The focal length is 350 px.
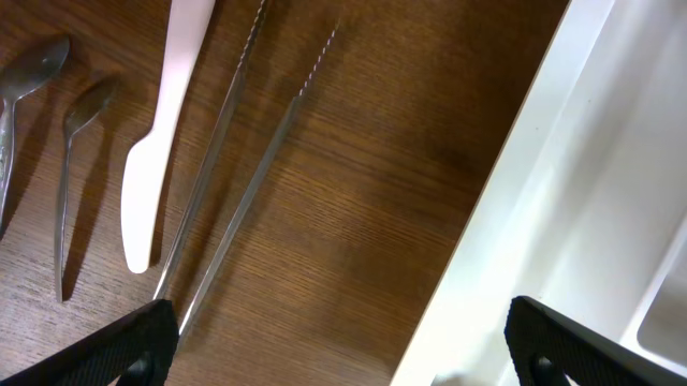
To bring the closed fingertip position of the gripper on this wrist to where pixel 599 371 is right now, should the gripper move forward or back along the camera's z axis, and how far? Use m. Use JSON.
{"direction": "back", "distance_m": 0.033}

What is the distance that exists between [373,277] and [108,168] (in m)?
0.164

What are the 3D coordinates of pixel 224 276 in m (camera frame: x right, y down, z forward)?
(-0.070, 0.048, 0.204)

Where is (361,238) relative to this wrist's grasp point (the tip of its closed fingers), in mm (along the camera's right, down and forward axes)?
(11, -8, 108)

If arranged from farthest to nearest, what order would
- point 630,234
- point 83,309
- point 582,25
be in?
point 83,309 → point 630,234 → point 582,25

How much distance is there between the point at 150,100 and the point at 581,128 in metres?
0.247

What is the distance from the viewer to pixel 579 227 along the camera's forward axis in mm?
202

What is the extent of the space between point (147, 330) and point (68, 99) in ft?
0.586

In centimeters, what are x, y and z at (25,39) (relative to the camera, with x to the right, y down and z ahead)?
(-17.7, -8.6, 19.1)

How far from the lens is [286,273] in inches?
8.04

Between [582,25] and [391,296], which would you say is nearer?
[582,25]

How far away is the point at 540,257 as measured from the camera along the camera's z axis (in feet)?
0.673

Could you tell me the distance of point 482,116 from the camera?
0.199m

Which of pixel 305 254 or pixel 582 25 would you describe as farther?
pixel 305 254

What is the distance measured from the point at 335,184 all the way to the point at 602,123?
159 mm

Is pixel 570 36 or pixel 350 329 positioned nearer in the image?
pixel 570 36

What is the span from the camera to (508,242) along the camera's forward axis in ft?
0.671

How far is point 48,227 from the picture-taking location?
200 millimetres

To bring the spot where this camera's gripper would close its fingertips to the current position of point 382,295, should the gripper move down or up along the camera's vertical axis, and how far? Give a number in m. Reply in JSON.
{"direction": "down", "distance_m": 0.026}

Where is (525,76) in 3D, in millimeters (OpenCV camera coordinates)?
(103, -67, 198)

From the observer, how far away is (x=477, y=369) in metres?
0.210

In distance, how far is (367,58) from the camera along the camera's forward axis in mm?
195

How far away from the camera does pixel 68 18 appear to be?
19.1 centimetres

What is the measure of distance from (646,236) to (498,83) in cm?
10.6

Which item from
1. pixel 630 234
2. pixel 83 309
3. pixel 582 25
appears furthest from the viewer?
pixel 83 309

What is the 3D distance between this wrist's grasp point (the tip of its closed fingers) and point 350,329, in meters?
0.122
